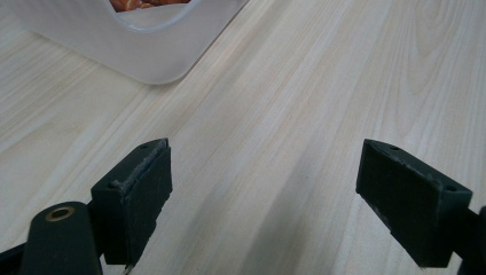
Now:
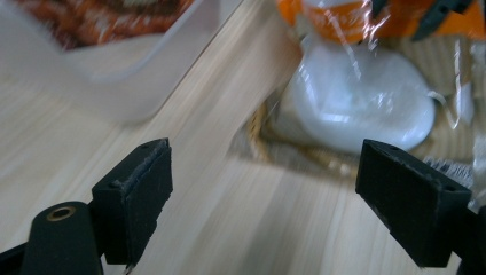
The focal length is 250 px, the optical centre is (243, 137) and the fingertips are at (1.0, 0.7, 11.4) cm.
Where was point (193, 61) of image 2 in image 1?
[220, 29]
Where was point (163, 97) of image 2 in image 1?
[191, 62]
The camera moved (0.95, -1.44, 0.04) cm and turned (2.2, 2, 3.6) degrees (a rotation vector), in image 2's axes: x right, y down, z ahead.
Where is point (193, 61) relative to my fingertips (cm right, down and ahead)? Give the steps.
Same point in image 1: (220, 29)
Lens distortion: small
Without the rotation = (220, 29) rotated by (-2.2, -2, -3.6) degrees = (205, 42)
Parallax in y = 42 - 61 = -19 px
Pixels from centre = 42 - 137 = -95 px
Depth = (focal length · move down - pixels from centre · move ahead) / parallax = (250 · (-1.44) - (-95) · 0.04) / (-19) = (-360 - (-3.8)) / (-19) = -356.2 / (-19) = 18.7 cm
Right of the camera = (x - centre x) · depth / focal length = (193 - 243) · 18.7 / 250 = -3.7 cm
Down from the camera = (y - centre y) · depth / focal length = (61 - 137) · 18.7 / 250 = -5.7 cm
Offset = (right, down, depth) - fingertips = (-3.7, -5.7, 18.7) - (1.0, 0.7, 11.4) = (-4.7, -6.4, 7.3) cm
Would the fingertips close on that exact spot? no
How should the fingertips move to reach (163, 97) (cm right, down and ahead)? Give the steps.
Same point in image 1: (191, 62)
Lens distortion: small
Without the rotation = (191, 62) rotated by (-2.2, -2, -3.6) degrees = (178, 75)
Parallax in y = 75 - 97 = -22 px
Pixels from centre = 75 - 137 = -62 px
Depth = (focal length · move down - pixels from centre · move ahead) / parallax = (250 · (-1.44) - (-62) · 0.04) / (-22) = (-360 - (-2.48)) / (-22) = -357.52 / (-22) = 16.3 cm
Right of the camera = (x - centre x) · depth / focal length = (163 - 243) · 16.3 / 250 = -5.2 cm
Down from the camera = (y - centre y) · depth / focal length = (97 - 137) · 16.3 / 250 = -2.6 cm
Offset = (right, down, depth) - fingertips = (-5.2, -2.6, 16.3) - (1.0, 0.7, 11.4) = (-6.2, -3.3, 4.9) cm
Would the fingertips close on that exact spot? no
